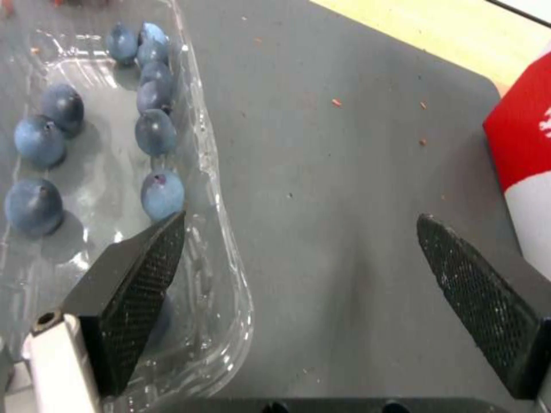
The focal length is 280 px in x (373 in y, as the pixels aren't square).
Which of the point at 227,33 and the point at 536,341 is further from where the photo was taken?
the point at 227,33

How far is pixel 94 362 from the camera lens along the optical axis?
0.070 metres

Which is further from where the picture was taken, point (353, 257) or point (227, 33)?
point (227, 33)

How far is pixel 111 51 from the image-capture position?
7.36 inches

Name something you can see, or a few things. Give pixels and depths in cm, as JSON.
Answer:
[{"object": "blueberries", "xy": [154, 131], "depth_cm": 14.8}]

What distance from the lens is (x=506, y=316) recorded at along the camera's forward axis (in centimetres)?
7.5

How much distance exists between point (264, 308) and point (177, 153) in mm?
89

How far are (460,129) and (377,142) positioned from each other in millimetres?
95

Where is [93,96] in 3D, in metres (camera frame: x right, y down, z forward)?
(-0.117, -0.055, 0.177)

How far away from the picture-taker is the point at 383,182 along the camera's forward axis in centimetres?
19.6

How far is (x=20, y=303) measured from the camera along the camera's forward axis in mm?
115

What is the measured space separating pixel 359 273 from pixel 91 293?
127 millimetres

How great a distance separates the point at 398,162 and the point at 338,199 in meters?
0.064

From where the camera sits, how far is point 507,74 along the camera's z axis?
333 millimetres

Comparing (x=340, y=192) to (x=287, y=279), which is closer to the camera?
(x=287, y=279)

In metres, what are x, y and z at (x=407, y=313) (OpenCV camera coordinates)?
(0.071, 0.042, 0.150)

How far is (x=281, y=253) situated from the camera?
0.152m

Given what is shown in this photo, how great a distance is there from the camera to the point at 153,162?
16.3 centimetres
